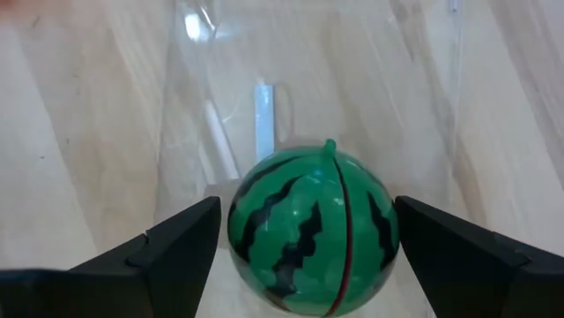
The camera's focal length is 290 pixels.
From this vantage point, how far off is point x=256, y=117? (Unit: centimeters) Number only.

15.0

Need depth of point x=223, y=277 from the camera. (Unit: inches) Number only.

5.9

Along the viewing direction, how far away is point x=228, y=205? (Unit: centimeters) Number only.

15.0

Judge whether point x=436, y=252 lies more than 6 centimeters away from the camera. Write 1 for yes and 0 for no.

1

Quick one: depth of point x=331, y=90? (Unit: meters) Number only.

0.149

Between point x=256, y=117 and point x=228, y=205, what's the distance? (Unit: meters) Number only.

0.048

